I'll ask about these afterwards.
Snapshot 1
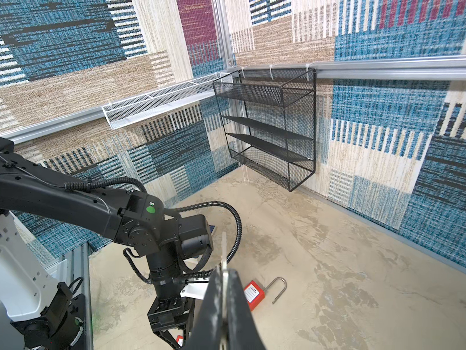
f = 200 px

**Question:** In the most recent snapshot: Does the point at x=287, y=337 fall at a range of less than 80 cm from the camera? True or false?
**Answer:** true

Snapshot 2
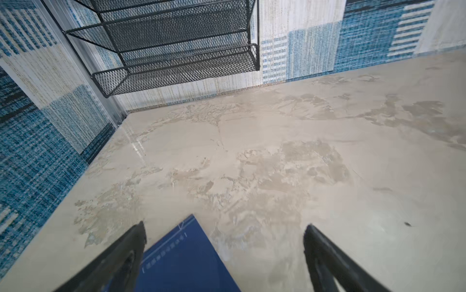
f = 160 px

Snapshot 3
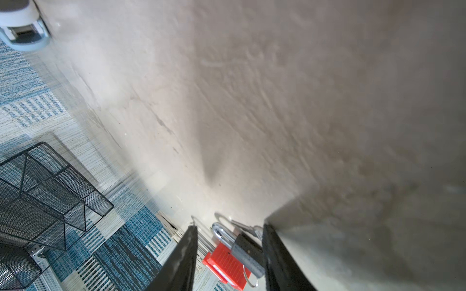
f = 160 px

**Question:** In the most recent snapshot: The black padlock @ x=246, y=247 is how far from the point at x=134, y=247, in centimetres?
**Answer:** 79.2

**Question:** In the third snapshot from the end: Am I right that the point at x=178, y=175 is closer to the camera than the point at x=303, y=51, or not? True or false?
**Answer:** false

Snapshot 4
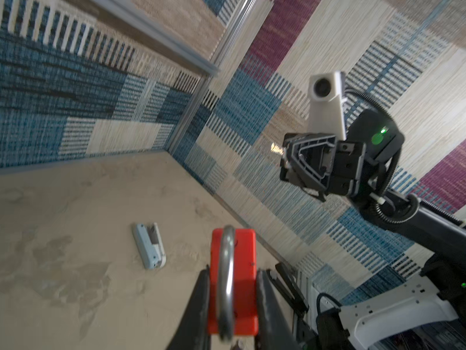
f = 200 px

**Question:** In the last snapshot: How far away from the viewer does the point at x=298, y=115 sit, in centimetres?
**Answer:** 68.6

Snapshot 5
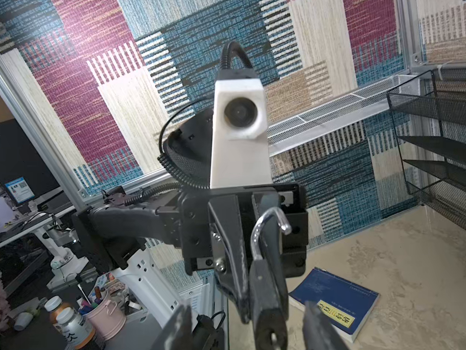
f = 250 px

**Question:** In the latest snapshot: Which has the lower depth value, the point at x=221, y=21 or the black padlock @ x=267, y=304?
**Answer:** black padlock @ x=267, y=304

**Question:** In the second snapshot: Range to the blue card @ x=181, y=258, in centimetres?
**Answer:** 15.8

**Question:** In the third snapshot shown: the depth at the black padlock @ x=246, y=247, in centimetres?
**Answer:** 12.1

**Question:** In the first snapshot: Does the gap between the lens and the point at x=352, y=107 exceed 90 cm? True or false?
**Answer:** false

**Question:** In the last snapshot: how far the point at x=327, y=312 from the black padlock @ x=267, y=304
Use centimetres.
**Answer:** 57.6

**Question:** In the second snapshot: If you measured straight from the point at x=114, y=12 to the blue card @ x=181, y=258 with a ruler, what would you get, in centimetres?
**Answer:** 45.1

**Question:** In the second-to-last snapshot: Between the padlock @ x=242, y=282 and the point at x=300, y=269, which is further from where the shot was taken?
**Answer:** point at x=300, y=269

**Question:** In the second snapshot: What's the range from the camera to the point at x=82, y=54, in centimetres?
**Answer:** 38.5

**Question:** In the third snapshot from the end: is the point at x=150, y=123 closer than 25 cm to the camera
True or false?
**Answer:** true

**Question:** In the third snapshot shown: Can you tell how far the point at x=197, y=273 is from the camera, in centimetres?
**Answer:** 68.0

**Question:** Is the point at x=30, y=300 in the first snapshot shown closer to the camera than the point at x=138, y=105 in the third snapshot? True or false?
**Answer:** false

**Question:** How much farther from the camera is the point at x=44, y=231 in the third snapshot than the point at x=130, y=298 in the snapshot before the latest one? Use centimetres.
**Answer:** 23.2

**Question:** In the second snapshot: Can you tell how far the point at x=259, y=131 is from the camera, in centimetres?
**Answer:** 30.1

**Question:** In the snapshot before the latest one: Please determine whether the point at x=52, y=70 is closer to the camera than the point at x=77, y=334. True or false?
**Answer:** false

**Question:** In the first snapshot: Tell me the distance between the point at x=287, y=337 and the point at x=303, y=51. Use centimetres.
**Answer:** 63.8

